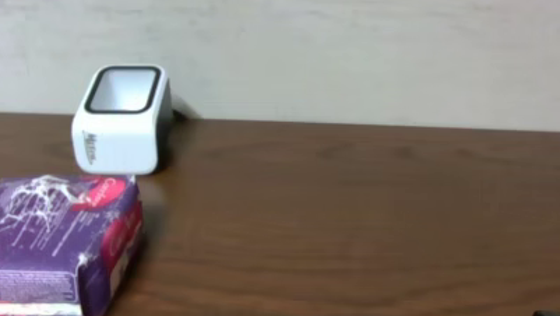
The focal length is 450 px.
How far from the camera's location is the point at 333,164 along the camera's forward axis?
512mm

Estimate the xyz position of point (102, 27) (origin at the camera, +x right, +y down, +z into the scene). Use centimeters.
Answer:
(-22.4, -16.4, 58.8)

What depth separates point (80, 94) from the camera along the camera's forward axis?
63.5cm

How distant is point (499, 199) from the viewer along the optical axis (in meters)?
0.443

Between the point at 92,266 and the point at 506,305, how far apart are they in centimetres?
28.8

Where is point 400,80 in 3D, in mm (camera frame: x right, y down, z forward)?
(152, -97, 577)

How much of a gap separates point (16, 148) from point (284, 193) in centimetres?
34.1

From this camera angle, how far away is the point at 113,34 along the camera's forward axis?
1.940 ft

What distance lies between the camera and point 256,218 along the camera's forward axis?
0.417 m

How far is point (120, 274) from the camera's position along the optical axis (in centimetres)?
32.6

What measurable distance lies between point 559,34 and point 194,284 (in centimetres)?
49.7

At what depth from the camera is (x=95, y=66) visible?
2.010 feet

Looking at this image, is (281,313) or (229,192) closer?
(281,313)

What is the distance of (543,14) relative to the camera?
52.3cm

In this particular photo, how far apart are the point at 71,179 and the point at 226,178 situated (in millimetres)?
164

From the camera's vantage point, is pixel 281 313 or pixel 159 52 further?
pixel 159 52

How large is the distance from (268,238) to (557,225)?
264mm

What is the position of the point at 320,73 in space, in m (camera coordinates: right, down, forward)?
(0.052, -0.106, 0.585)

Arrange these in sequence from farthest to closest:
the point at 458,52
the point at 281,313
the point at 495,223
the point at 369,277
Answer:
the point at 458,52, the point at 495,223, the point at 369,277, the point at 281,313

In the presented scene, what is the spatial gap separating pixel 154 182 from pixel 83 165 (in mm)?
80

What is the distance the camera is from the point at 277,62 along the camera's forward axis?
58.4 centimetres

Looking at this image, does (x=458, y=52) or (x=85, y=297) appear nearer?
(x=85, y=297)

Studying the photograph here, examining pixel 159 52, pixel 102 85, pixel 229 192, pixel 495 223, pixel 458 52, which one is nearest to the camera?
pixel 495 223
